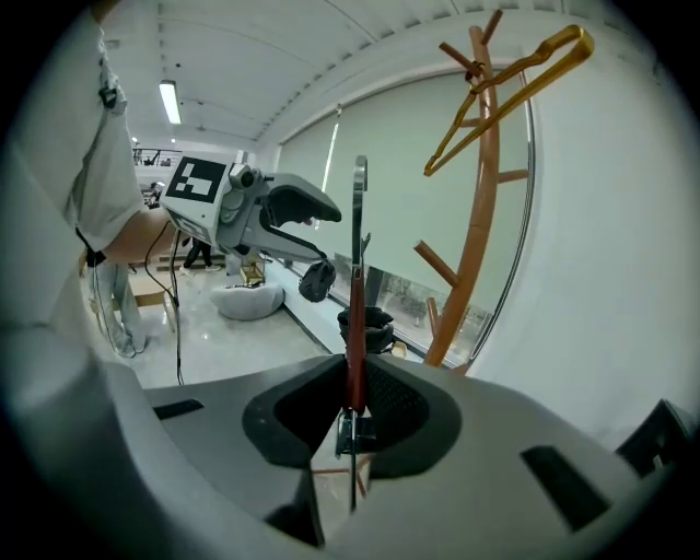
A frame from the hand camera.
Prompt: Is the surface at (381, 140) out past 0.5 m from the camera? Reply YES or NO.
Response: YES

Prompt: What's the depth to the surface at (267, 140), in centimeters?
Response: Around 257.2 cm

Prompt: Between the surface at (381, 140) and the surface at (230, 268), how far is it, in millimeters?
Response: Around 2984 mm

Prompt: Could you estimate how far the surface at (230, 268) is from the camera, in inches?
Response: Around 100.1 in

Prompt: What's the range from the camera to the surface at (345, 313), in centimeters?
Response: Around 112.3 cm

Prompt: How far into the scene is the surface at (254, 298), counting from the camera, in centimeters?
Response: Around 157.8 cm

